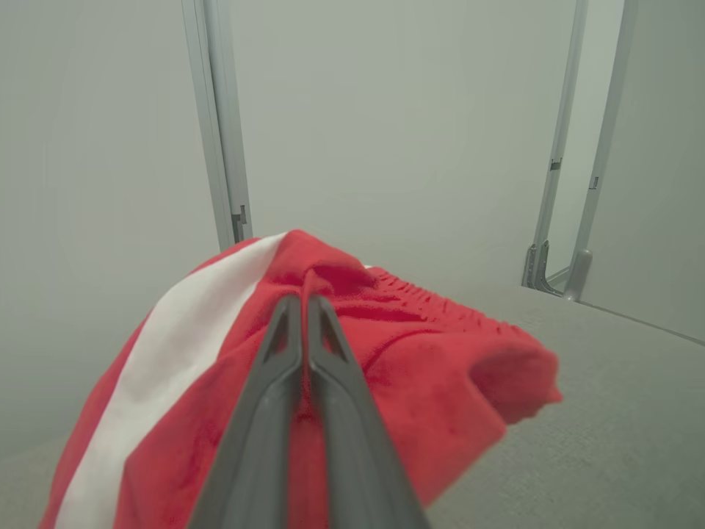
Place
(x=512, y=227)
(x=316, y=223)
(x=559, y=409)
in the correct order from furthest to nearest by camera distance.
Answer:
(x=512, y=227) > (x=316, y=223) > (x=559, y=409)

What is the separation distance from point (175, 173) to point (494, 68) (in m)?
0.772

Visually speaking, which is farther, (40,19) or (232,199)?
(232,199)

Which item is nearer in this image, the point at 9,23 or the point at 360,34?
the point at 9,23

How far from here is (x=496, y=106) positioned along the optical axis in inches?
37.18

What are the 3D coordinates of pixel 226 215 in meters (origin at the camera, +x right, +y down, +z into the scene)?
(-0.224, -0.087, 0.627)

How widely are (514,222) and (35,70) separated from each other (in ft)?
3.813

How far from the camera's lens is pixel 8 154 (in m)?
0.415

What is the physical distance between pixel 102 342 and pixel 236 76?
1.609ft

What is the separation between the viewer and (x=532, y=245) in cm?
124.3

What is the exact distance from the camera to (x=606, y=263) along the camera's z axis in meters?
0.957

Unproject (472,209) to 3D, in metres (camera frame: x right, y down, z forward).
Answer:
(0.321, -0.148, 1.019)

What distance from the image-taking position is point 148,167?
0.525m

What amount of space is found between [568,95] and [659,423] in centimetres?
98.0

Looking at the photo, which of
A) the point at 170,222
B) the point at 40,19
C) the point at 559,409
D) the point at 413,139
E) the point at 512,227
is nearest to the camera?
the point at 559,409

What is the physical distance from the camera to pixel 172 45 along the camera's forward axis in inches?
19.73

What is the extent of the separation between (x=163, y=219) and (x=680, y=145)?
1032mm

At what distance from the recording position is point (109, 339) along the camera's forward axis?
21.71 inches

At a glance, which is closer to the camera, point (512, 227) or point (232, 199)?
point (232, 199)

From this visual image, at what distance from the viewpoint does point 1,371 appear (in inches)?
18.29

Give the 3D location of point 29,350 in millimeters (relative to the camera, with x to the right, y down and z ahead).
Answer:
(-492, 130, 482)

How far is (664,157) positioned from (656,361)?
1.994 feet

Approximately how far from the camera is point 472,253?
3.551ft
